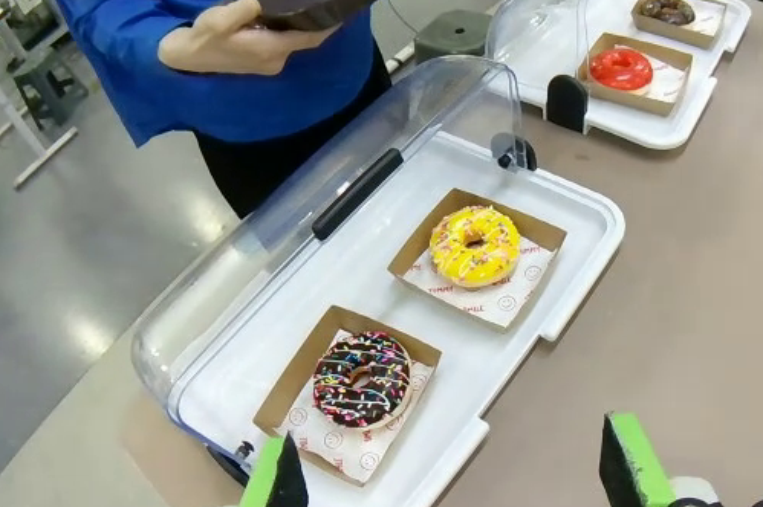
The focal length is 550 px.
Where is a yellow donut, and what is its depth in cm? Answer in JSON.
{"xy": [473, 246], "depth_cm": 57.3}
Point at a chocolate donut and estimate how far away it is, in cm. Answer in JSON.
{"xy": [372, 356], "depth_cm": 50.1}
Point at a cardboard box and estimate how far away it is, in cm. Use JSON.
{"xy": [609, 40], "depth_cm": 73.7}
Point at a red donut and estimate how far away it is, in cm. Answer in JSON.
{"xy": [623, 69], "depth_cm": 68.3}
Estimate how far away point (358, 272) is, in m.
0.60
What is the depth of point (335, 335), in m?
0.55
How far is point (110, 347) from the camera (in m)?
1.75
